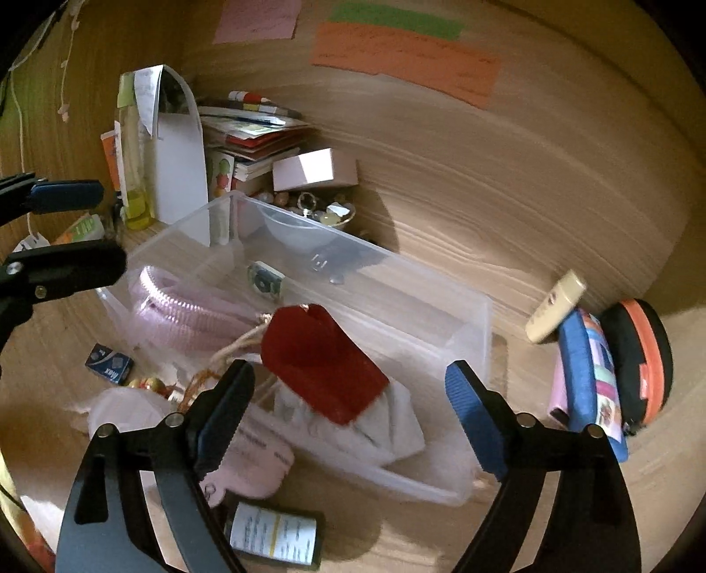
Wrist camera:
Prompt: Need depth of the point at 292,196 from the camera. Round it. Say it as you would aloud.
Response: twenty-seven centimetres

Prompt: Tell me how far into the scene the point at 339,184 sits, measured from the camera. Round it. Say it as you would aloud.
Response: twenty-seven centimetres

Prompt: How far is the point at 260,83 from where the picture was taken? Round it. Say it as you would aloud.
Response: twenty-seven centimetres

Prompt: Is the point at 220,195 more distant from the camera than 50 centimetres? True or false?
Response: false

